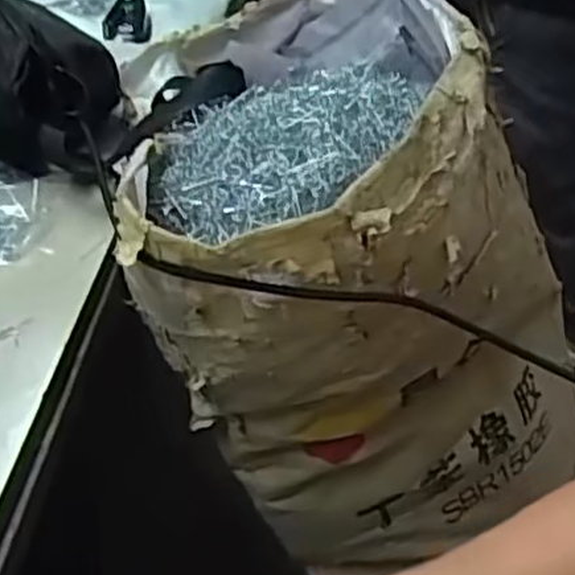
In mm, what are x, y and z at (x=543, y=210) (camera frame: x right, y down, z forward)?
(323, -96, 1009)

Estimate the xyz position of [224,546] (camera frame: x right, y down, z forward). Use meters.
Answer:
(-0.062, 0.259, 0.838)

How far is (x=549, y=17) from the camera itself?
0.924 meters

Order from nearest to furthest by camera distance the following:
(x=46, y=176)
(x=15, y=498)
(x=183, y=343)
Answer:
(x=15, y=498) → (x=183, y=343) → (x=46, y=176)

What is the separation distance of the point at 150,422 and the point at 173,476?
69mm

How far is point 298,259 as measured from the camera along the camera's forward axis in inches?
18.01

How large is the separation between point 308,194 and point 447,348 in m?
0.177

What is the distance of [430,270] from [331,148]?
0.328 feet

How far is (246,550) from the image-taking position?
845mm

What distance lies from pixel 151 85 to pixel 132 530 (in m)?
0.417

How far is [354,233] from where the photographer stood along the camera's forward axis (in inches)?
17.77

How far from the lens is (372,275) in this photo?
1.581ft

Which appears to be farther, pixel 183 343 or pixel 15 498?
pixel 183 343

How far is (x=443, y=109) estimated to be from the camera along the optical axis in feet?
1.655

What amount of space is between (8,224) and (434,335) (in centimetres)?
29.4

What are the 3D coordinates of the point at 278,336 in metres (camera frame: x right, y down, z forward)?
(-0.005, 0.030, 0.505)

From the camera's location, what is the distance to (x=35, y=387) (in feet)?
1.494

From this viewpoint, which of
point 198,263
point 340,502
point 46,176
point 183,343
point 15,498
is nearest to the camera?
point 15,498

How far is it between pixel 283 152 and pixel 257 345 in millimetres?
119

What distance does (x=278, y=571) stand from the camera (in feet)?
2.837

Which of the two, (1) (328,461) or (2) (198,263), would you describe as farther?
(1) (328,461)

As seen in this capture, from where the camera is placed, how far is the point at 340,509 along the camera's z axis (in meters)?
0.693

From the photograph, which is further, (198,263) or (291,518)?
(291,518)
